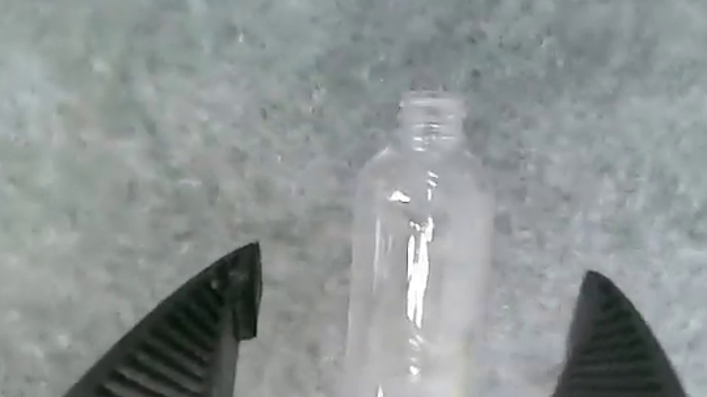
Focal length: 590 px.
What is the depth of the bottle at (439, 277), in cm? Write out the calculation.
Actual span ~ 4.9 cm
Opposite edges: (352, 271), (487, 281)
Span in pixels = sqrt((487 - 352)**2 + (281 - 271)**2) = 135 px
Depth = focal length * actual span / span in pixels = 590 * 4.9 / 135 = 21.4 cm
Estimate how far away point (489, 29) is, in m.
0.186
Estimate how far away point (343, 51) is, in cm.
18.2
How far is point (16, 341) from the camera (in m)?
0.194
